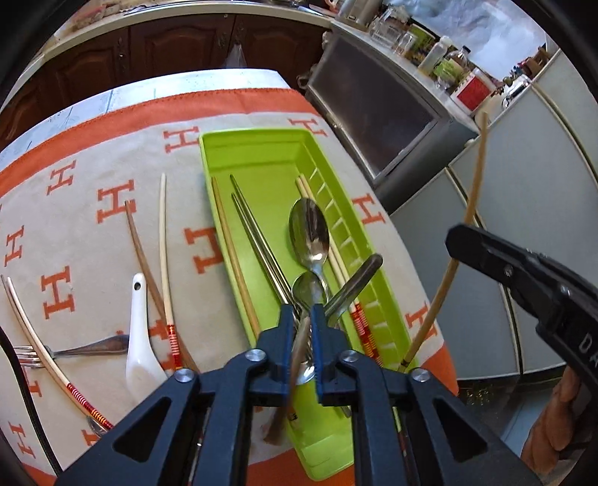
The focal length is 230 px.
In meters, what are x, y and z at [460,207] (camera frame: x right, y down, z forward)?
(0.384, -0.109, 0.435)

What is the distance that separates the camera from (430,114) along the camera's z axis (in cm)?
41.6

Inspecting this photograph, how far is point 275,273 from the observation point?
0.195m

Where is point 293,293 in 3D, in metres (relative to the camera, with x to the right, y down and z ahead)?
(-0.003, 0.032, 0.185)

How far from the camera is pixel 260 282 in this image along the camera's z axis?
193 millimetres

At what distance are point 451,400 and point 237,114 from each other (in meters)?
0.350

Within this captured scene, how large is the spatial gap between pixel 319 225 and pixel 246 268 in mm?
75

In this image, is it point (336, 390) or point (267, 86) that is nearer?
point (336, 390)

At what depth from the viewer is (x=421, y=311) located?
235mm

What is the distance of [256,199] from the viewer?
224 millimetres

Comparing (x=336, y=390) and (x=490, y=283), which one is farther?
(x=490, y=283)

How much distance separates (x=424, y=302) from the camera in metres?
0.243

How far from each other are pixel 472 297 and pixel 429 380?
0.536 metres

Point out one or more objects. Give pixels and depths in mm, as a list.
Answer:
- green tray (262, 156): 233 mm
- metal spoon (304, 295): 178 mm

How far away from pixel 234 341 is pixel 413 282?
207mm

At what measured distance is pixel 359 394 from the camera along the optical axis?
0.061 m

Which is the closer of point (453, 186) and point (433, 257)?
point (453, 186)

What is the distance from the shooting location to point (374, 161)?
2.060ft
